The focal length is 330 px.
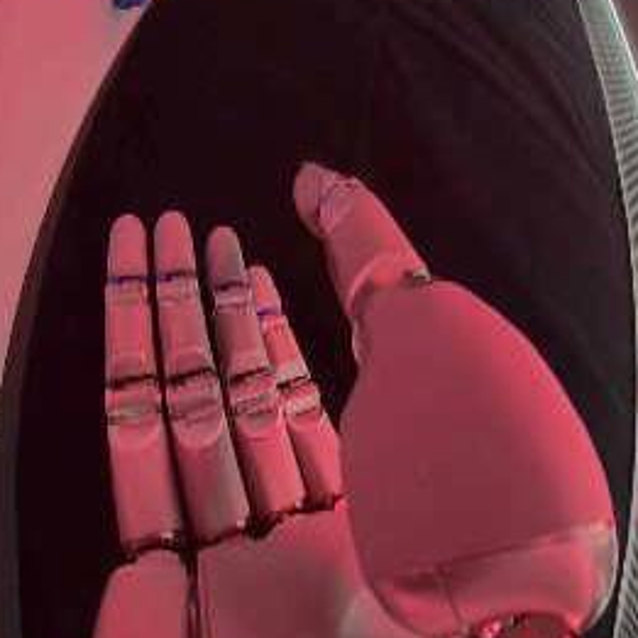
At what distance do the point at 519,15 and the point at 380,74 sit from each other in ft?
3.106

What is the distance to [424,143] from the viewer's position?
0.733 m

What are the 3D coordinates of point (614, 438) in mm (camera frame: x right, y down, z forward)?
(1127, 385, 913)

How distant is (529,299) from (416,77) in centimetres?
58.0

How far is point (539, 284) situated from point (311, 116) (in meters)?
0.731

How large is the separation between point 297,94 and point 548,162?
35.43 inches

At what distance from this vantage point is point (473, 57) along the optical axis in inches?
33.26

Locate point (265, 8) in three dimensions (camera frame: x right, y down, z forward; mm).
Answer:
(-140, -559, 625)

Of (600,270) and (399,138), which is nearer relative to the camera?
(399,138)

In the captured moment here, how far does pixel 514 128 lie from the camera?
0.874 m

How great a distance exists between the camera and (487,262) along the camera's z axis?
0.759m

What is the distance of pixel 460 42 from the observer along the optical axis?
0.832 m

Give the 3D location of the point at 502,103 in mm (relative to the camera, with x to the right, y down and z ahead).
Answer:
(574, -562, 867)

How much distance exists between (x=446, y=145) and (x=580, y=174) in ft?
2.544

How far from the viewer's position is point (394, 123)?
71.1cm

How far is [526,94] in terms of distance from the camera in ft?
3.066

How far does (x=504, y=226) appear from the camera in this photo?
0.797m

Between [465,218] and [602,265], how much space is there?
0.794m

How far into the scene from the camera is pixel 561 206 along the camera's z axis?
0.919 metres
